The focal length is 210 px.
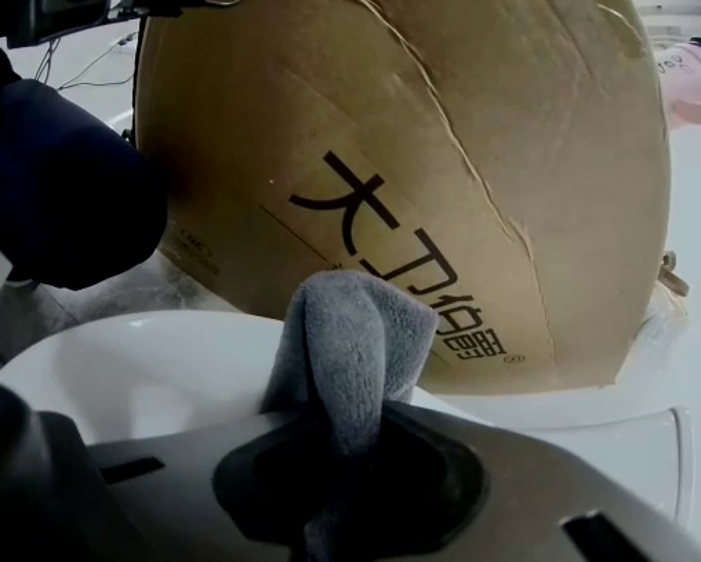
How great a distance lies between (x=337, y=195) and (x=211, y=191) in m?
0.149

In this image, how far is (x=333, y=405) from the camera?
7.9 cm

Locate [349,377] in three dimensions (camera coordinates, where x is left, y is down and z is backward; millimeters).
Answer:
(0, 41, -82)

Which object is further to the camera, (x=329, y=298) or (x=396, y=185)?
(x=396, y=185)

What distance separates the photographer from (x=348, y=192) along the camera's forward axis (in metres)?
0.162

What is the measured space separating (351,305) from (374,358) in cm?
2.7

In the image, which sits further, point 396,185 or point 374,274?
point 374,274

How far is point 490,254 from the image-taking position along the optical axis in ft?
0.518

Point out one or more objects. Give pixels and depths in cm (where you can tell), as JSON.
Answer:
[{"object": "lid", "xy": [135, 370]}, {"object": "cloth", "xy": [349, 338], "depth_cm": 9.1}]

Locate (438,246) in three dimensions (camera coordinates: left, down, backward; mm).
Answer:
(-76, -31, -173)

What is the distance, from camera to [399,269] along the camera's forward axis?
0.209 m

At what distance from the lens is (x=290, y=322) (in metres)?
0.100

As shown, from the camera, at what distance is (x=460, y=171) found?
0.121 meters

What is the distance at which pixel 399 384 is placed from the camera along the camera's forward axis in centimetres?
10.1

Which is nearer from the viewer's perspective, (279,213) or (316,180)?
(316,180)

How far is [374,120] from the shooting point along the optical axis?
11.6 centimetres

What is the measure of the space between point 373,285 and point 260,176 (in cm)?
15.0

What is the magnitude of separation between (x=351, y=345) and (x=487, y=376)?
38.6 cm
